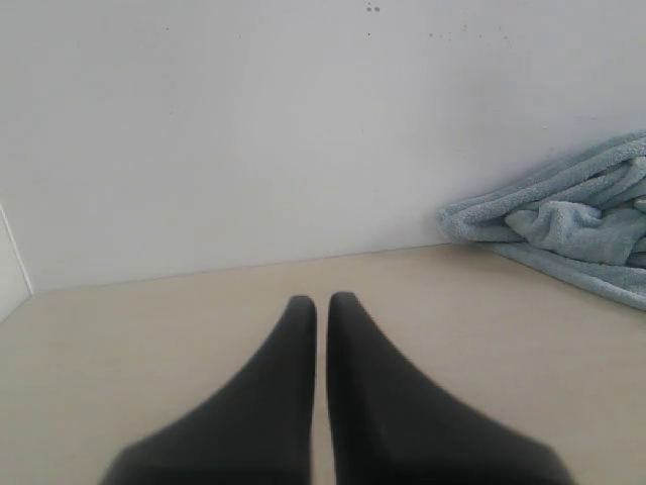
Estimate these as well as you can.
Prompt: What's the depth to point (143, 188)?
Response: 679 mm

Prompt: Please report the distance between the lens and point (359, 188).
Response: 678 mm

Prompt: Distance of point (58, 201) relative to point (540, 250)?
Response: 642 mm

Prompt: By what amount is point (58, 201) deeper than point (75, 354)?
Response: 127 mm

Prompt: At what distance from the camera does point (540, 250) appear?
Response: 630 mm

